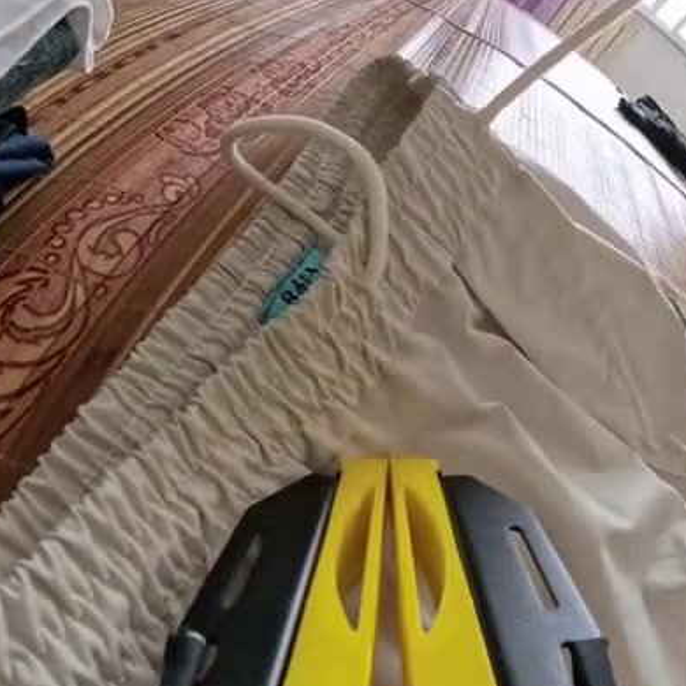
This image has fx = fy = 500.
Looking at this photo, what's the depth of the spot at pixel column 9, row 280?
24.7 cm.
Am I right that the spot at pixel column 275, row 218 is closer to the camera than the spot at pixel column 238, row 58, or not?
Yes.
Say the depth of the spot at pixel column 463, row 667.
6.2 cm.
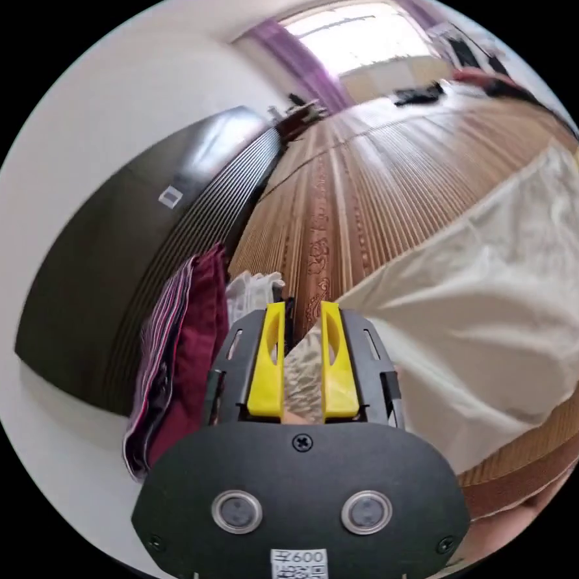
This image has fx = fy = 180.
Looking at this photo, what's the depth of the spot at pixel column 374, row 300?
34.9 cm.
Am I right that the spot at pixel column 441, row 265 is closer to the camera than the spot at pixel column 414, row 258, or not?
Yes.
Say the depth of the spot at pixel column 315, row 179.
81.1 cm.
